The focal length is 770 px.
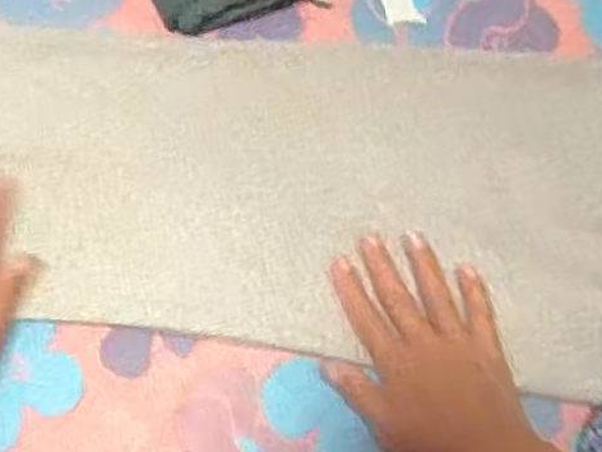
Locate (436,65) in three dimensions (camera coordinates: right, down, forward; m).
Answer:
(0.101, -0.126, 0.629)

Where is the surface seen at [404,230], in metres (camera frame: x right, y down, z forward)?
(0.070, 0.002, 0.579)

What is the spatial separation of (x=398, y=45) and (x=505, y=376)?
0.868 ft

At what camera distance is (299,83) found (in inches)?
23.72

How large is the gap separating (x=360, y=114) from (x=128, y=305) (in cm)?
22.9

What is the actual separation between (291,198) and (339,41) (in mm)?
142

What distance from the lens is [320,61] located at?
61.3 cm

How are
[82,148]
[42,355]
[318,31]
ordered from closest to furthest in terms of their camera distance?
1. [42,355]
2. [82,148]
3. [318,31]

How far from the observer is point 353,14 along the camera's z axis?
2.088 ft

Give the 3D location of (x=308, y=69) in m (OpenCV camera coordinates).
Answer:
(0.003, -0.123, 0.608)

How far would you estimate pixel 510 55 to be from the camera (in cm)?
64.4

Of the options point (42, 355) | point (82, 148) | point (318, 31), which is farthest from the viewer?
point (318, 31)

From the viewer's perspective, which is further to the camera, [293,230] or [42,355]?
[293,230]

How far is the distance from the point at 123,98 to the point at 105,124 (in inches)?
0.95

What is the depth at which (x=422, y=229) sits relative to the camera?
1.900 ft

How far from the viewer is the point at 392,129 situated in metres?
0.602

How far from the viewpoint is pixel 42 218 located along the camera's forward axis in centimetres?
52.6

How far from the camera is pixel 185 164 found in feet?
1.828

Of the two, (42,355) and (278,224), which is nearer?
(42,355)

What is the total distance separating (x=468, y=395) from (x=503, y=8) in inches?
12.84

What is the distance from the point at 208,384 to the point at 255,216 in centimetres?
12.3

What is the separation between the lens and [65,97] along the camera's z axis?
55.6 cm
